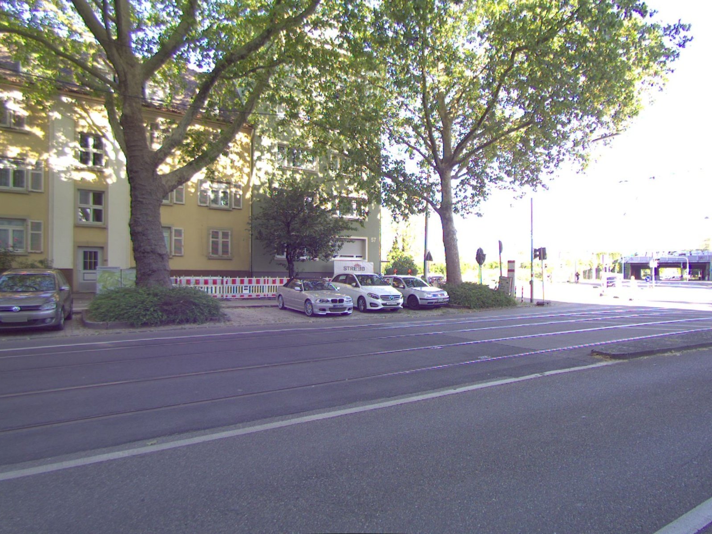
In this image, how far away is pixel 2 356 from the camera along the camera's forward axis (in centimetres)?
720

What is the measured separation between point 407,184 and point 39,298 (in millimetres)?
14356

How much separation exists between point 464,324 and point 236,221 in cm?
1934

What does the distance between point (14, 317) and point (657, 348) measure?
46.5ft

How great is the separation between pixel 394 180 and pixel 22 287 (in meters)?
14.2

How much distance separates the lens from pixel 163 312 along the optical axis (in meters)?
13.0

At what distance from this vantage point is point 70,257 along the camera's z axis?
901 inches

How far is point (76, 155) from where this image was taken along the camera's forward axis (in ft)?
76.1

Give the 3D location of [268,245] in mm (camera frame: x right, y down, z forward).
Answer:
(-5670, -1348, 28294)

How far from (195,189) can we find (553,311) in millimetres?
20632

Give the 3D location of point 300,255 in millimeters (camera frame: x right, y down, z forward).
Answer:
(-3723, -768, 29475)

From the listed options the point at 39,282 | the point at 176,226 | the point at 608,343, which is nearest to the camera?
the point at 608,343

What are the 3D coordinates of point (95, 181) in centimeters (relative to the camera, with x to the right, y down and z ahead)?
(-1387, -436, 2349)

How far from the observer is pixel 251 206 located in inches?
1093

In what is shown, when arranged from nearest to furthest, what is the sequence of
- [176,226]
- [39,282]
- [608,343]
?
1. [608,343]
2. [39,282]
3. [176,226]

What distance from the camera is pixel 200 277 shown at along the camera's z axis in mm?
20483

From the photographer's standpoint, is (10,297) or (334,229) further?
(334,229)

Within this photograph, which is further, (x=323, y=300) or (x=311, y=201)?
(x=311, y=201)

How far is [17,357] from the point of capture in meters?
7.20

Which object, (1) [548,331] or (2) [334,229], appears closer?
(1) [548,331]

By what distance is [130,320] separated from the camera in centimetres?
1242

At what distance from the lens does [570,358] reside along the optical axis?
7.28 meters

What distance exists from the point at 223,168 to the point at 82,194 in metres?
9.78
